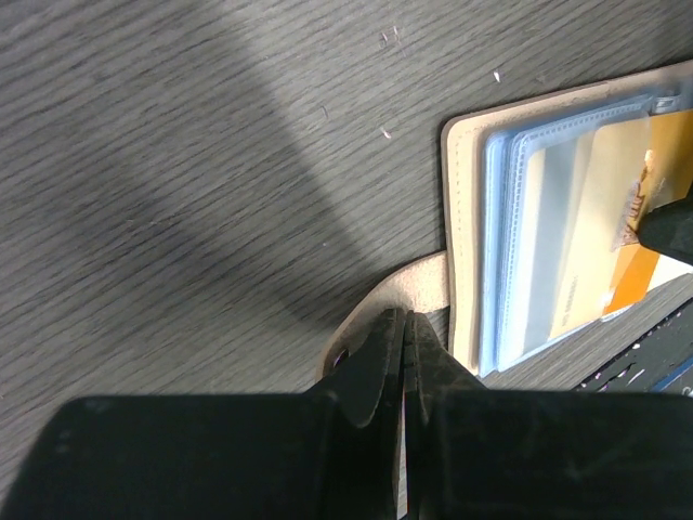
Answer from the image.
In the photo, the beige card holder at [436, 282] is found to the right of the gripper.
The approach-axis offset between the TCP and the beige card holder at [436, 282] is 9 mm.
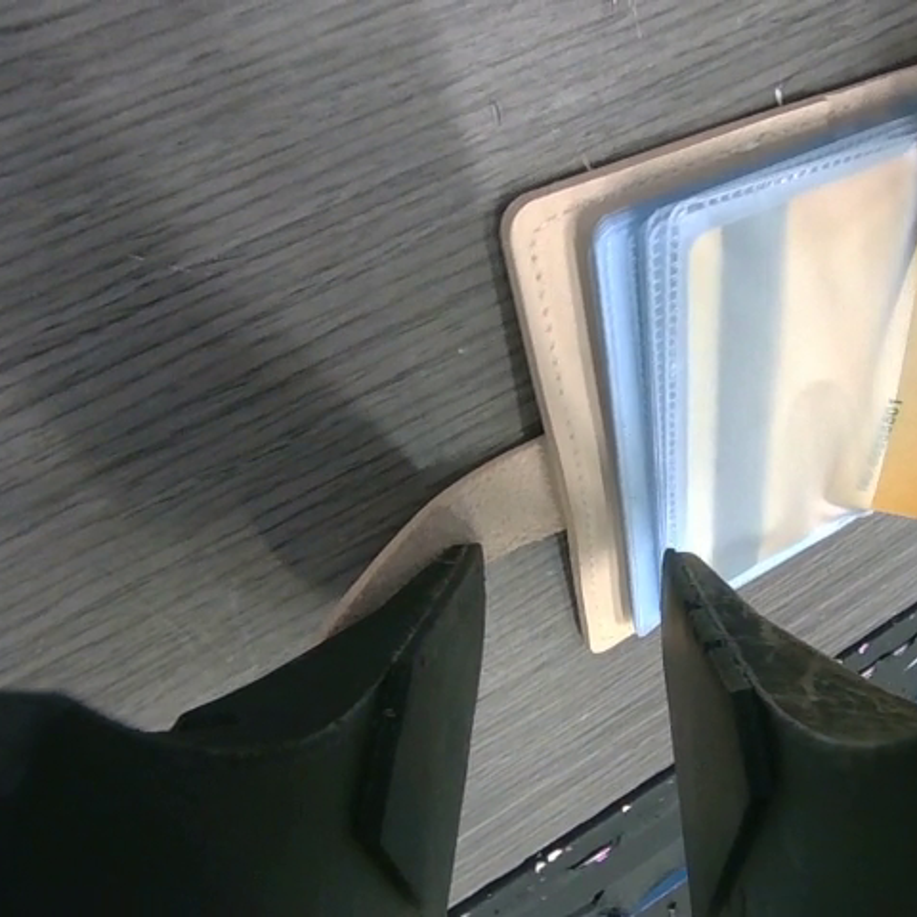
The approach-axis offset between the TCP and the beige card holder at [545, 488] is 10 mm.
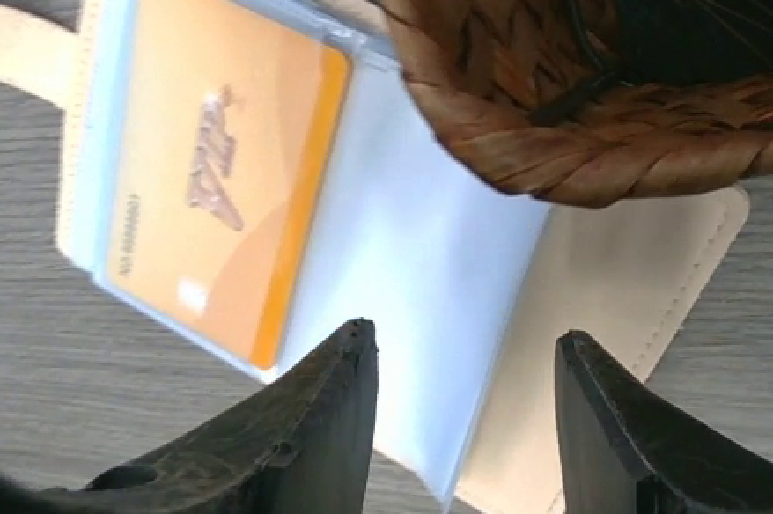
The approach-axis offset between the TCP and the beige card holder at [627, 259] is 22 mm.
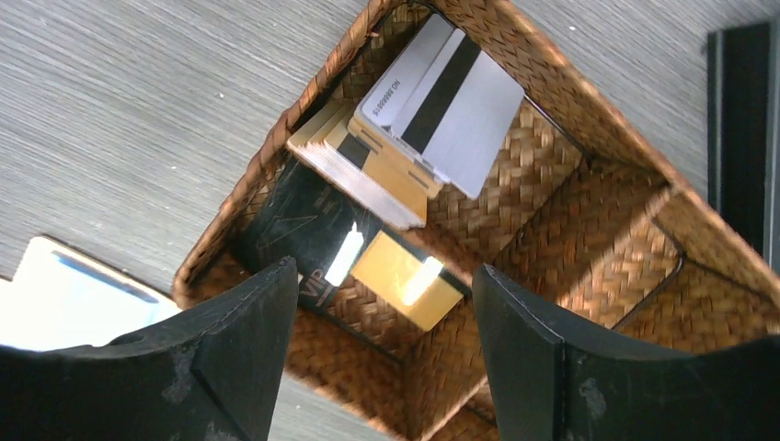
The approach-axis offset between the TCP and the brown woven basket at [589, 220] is 51 mm.
